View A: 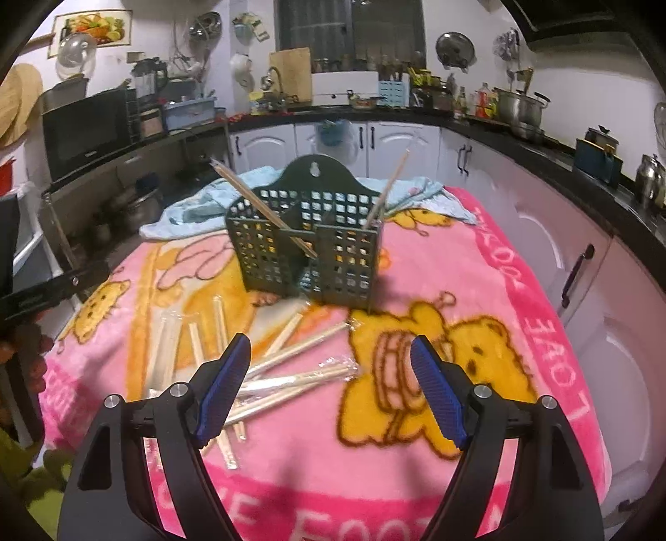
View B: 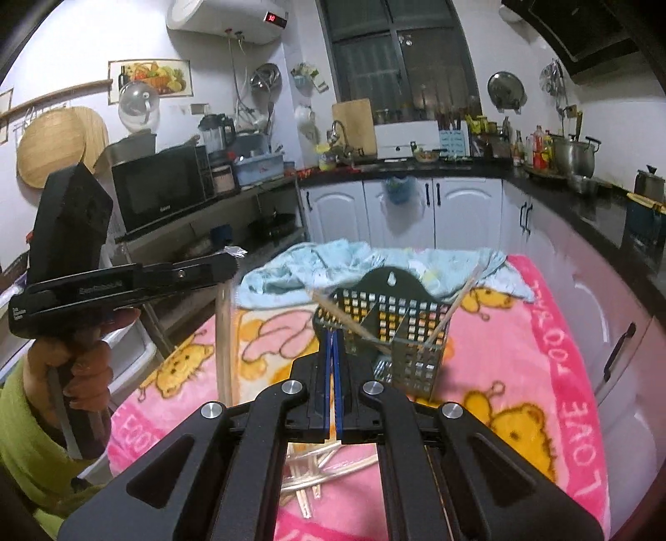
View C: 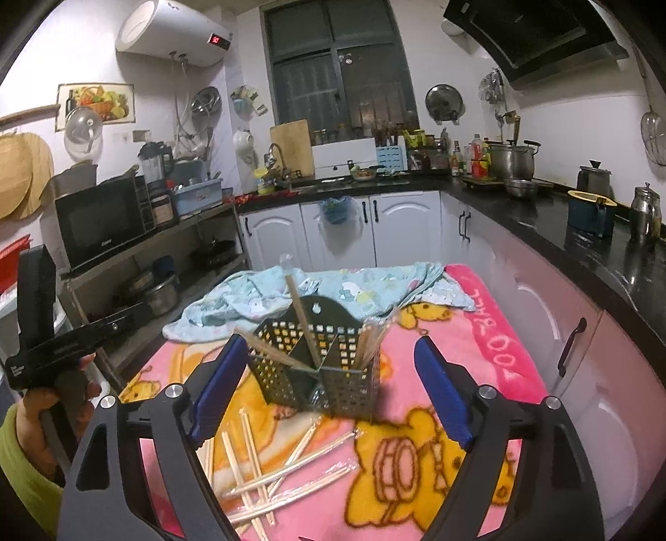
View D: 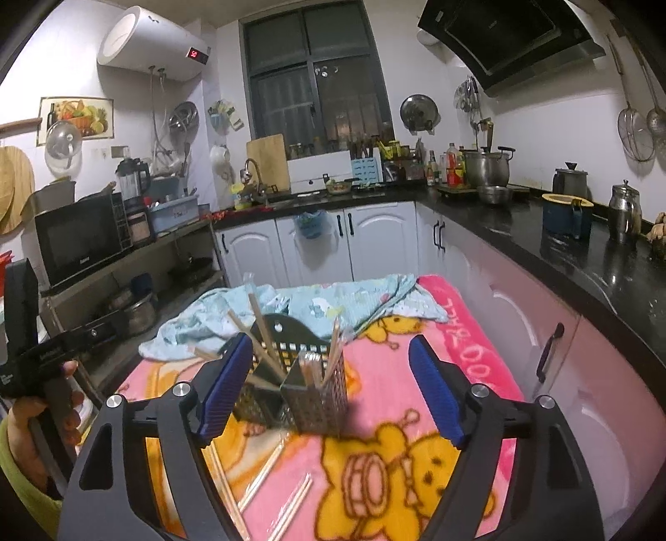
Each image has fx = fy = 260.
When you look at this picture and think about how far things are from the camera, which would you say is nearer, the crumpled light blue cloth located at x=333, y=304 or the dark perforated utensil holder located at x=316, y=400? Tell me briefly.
The closer one is the dark perforated utensil holder.

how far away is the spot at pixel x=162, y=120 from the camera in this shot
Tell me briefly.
The depth is 132.7 centimetres.

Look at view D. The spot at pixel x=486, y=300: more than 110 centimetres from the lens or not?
No.

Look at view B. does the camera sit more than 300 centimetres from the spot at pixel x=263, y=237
No.

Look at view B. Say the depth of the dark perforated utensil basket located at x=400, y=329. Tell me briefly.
31.4 centimetres.

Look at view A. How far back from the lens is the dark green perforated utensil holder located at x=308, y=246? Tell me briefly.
27.3 centimetres, roughly.

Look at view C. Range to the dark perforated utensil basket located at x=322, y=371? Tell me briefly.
Depth: 28.8 centimetres.

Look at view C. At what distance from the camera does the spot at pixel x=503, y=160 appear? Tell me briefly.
I'd say 84.8 centimetres.

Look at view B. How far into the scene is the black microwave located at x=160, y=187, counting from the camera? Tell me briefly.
Close to 77.9 centimetres.

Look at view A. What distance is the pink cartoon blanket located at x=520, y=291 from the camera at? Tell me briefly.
Roughly 29.4 centimetres.

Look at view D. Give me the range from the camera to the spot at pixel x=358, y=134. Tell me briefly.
181.7 centimetres from the camera.

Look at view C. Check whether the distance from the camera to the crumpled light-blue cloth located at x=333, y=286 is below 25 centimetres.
No.

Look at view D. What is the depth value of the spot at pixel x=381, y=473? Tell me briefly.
Approximately 23.7 centimetres.

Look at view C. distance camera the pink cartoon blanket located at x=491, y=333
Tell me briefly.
Close to 40.8 centimetres.

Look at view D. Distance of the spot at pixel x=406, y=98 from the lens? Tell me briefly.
Estimated at 156.6 centimetres.

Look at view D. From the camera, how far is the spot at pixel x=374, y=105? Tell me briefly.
Depth: 170.8 centimetres.

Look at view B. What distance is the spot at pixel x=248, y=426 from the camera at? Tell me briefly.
6.0 centimetres.

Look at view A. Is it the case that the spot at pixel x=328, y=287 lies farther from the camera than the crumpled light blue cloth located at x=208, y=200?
No.

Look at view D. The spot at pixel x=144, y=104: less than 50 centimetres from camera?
No.

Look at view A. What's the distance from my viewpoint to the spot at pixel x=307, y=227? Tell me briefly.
I'd estimate 33.4 centimetres.

